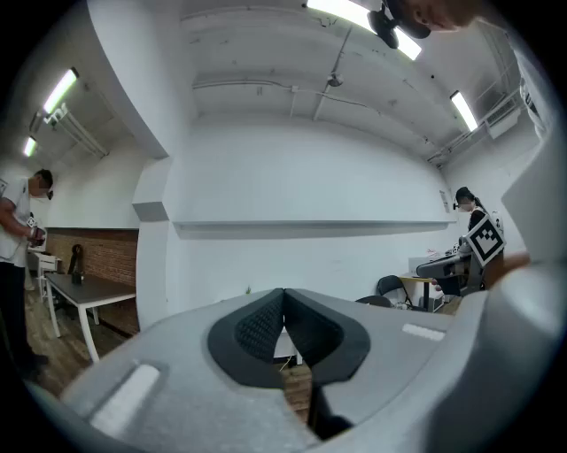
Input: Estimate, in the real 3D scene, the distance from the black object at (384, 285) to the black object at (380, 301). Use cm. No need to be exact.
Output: Looks like 38 centimeters.
